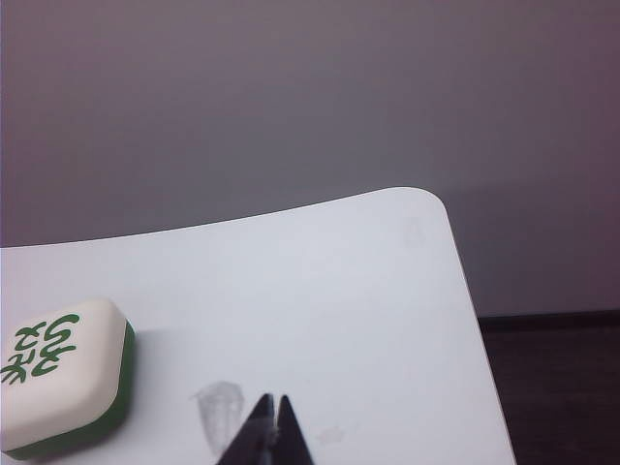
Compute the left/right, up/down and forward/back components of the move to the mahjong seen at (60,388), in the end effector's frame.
Left by 6.2 inches, down by 6.0 inches and forward by 4.8 inches.
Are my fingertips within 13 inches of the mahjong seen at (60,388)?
Yes.
